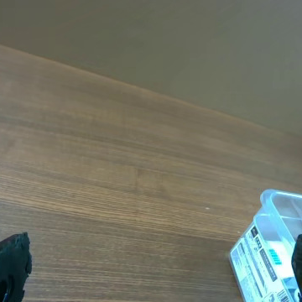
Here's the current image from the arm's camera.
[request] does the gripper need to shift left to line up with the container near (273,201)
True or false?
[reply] false
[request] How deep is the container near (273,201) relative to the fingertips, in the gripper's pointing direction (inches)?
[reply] About 6.2 in along the axis.
